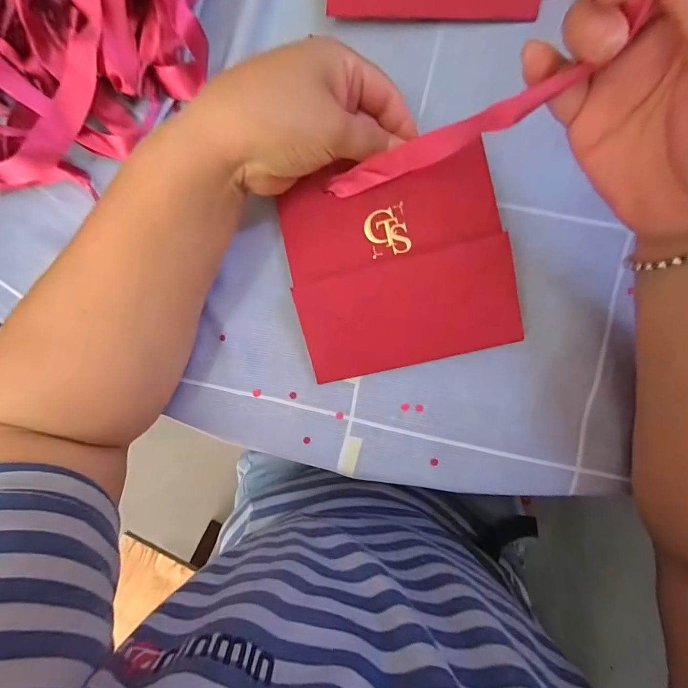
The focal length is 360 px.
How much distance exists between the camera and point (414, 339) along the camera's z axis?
248 mm

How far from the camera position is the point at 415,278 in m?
0.240

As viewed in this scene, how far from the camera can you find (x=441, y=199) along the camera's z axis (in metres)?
0.226

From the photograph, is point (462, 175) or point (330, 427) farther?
point (330, 427)

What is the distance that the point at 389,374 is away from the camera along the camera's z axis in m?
0.254

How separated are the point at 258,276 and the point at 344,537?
0.209 meters

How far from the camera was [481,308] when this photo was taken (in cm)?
23.5

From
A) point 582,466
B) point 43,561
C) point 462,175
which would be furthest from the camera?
point 582,466

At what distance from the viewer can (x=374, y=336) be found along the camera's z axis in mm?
250

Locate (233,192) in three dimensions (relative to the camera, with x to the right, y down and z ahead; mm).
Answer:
(-63, -86, 206)

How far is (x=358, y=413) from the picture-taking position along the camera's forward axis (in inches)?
10.13

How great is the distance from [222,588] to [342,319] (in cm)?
18.6

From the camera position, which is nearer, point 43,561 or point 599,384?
point 43,561

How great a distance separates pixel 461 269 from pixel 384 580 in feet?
0.676

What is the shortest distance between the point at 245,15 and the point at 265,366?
24.6 centimetres

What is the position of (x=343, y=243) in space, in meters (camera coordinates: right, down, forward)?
(0.000, -0.066, 0.238)

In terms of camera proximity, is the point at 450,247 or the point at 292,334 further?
the point at 292,334

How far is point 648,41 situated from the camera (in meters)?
0.144

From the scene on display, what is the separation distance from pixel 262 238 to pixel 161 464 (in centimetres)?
57.6

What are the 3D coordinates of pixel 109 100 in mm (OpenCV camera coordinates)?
(-164, -170, 254)

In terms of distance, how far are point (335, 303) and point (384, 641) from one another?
0.650 ft

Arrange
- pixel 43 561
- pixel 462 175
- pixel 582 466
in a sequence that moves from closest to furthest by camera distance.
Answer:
pixel 43 561, pixel 462 175, pixel 582 466

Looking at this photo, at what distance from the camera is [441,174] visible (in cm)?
22.2
